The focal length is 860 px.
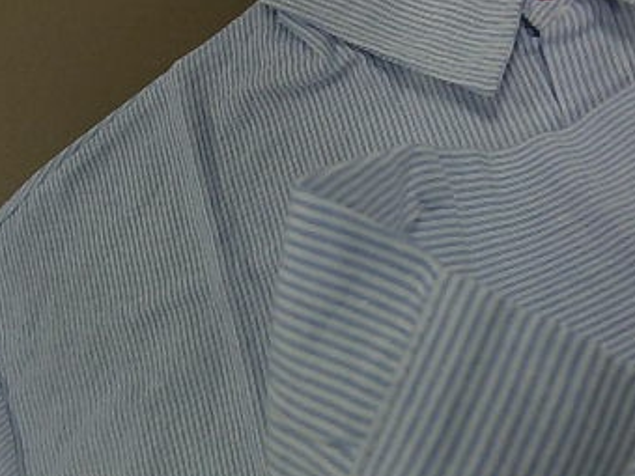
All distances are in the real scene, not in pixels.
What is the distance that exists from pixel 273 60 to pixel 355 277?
0.186 meters

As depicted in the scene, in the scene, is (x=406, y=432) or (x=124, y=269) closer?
(x=406, y=432)

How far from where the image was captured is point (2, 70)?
0.403 metres

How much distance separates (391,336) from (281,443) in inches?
1.31

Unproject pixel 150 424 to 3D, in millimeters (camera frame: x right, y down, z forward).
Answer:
(-65, 72, 331)

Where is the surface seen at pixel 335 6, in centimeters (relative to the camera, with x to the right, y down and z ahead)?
(0.7, -8.9, 33.7)

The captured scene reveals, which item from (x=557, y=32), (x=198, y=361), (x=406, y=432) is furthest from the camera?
(x=198, y=361)

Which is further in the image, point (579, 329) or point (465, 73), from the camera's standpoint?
point (465, 73)

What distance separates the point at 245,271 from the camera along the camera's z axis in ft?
1.080

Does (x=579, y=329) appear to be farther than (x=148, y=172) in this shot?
No

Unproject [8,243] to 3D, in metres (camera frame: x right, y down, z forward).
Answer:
(-0.137, 0.002, 0.378)

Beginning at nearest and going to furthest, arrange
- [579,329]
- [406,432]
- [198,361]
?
[406,432], [579,329], [198,361]

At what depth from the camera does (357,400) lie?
0.556 ft

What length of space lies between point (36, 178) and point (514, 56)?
208 mm

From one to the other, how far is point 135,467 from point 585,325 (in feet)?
0.573

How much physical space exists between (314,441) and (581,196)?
0.504ft

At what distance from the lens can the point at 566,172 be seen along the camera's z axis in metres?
0.291

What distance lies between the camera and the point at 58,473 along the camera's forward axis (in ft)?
1.124

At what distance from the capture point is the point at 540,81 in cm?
30.5

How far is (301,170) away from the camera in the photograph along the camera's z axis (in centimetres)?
33.3

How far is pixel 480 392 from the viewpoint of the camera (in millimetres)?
159

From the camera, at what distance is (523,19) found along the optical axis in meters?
0.313

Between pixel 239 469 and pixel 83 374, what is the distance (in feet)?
0.270
